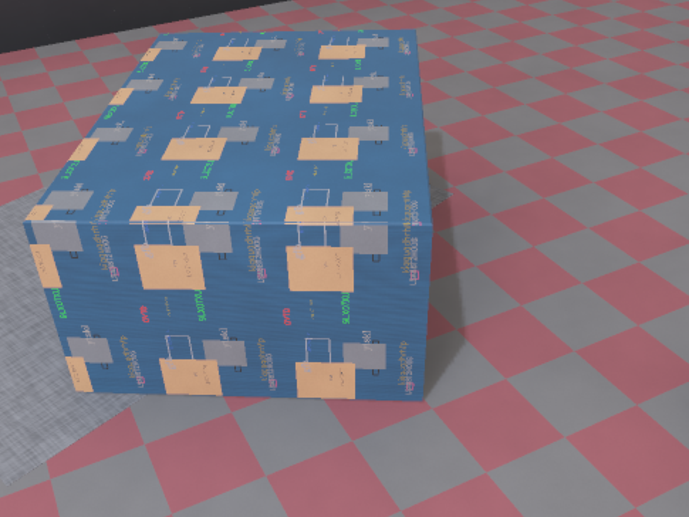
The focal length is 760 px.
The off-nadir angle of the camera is 55 degrees.
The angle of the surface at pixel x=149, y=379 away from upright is 0 degrees.
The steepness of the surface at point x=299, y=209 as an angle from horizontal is 0 degrees.
